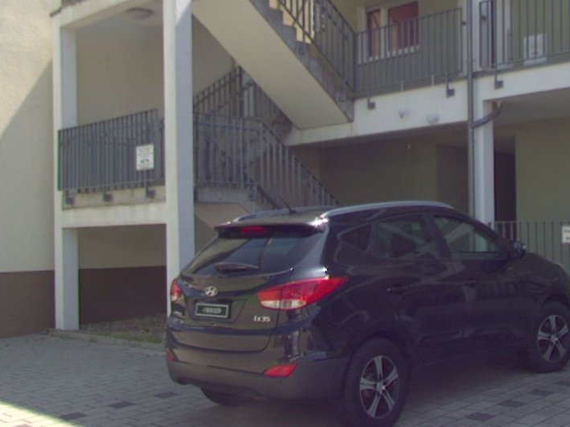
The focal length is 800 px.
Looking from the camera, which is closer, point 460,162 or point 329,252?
point 329,252

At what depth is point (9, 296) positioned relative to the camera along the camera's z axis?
12.2 m

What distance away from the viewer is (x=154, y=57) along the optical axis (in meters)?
14.0

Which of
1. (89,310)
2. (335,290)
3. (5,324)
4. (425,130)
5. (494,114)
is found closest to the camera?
(335,290)

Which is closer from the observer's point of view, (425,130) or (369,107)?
(369,107)

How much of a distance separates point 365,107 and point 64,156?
464cm

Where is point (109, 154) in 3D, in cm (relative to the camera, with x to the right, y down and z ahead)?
(-289, -95, 1344)

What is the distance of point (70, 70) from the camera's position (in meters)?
12.4

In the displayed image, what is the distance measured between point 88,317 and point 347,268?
8.30 meters

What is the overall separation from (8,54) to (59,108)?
1.09 meters

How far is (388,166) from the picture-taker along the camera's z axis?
15.2 m

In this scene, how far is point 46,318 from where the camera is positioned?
12.6m

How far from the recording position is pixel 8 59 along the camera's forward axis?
12.3 m

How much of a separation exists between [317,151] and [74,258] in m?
6.02

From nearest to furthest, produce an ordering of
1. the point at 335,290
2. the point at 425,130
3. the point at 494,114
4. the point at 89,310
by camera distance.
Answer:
the point at 335,290 < the point at 494,114 < the point at 89,310 < the point at 425,130

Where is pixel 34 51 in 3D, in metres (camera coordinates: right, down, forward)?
(-3.84, -2.43, 12.61)

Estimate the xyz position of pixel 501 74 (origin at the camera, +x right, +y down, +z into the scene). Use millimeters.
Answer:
(2942, -1839, 10743)

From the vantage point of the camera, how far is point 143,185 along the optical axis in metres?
13.3

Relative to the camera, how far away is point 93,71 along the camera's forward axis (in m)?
13.2

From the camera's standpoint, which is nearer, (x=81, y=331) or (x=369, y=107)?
(x=81, y=331)

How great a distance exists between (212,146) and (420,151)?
5285 millimetres

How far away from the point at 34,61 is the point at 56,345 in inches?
178

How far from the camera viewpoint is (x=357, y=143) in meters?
15.8
